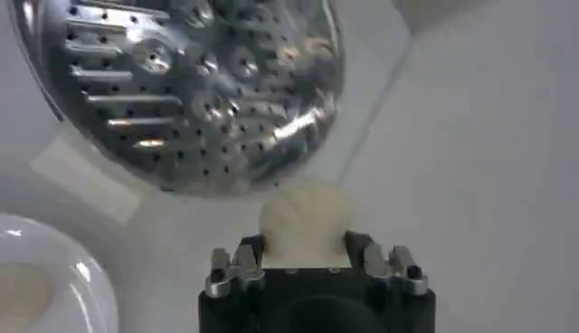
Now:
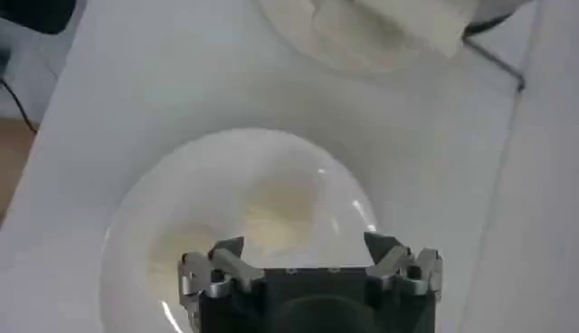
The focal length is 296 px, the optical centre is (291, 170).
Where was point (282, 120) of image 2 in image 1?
[55, 205]
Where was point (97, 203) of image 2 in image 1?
out of view
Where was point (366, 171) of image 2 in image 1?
[135, 268]
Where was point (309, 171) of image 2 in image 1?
[61, 260]
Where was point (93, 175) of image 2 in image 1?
out of view
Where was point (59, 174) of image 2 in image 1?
out of view
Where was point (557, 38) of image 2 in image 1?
[347, 192]
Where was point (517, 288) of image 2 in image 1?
out of view
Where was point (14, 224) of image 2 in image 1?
out of view
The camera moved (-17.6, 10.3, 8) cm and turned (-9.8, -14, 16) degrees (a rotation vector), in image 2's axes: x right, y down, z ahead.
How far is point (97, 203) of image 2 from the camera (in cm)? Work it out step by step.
Same point in image 1: out of view, so can't triangulate
Depth ~ 29.5 cm
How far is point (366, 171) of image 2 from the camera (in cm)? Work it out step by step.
Same point in image 1: (135, 268)
Lens distortion: small
With the camera's turn undone = (135, 268) rotated by (9.8, 14, -16) degrees = (244, 234)
Disparity in x = 244 - 366 = -122 px
Pixels from centre = 244 - 291 = -47 px
Depth = (focal length * move right - pixels from centre * move ahead) / disparity = (296 * (-17.6) - (-47) * 8) / (-122) = (-5209.6 - (-376)) / (-122) = -4833.6 / (-122) = 39.6 cm
